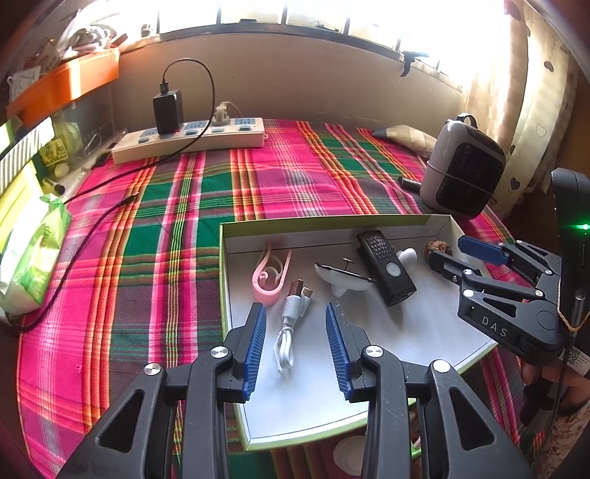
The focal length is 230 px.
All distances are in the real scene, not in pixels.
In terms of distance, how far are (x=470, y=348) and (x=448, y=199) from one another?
191 millimetres

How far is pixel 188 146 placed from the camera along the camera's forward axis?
282 millimetres

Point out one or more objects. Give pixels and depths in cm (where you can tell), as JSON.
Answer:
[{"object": "walnut", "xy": [440, 247]}, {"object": "coiled white USB cable", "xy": [291, 317]}, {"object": "green tissue pack", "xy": [33, 254]}, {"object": "white power strip", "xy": [190, 136], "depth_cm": 27.4}, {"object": "pink clip", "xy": [269, 275], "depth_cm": 16.0}, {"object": "black cable", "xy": [92, 228]}]

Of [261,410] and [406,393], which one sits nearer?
[406,393]

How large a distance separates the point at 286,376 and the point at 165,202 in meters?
0.209

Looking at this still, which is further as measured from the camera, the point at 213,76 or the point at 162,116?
the point at 213,76

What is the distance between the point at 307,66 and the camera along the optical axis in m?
0.372

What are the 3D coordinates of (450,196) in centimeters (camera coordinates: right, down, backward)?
(20.5, -7.2, -24.2)

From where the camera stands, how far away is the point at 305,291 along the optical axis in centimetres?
16.3

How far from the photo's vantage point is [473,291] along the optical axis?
0.110 metres

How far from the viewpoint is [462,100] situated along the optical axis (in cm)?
42.5

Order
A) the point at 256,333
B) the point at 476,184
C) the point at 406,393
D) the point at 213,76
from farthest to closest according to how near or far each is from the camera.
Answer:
the point at 213,76 > the point at 476,184 > the point at 256,333 > the point at 406,393

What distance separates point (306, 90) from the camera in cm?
41.5

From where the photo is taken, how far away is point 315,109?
454 mm

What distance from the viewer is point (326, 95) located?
0.429 meters

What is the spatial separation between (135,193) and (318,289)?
0.232 m

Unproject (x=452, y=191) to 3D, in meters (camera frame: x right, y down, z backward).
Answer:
(0.204, -0.077, -0.237)

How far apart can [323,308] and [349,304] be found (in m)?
0.021
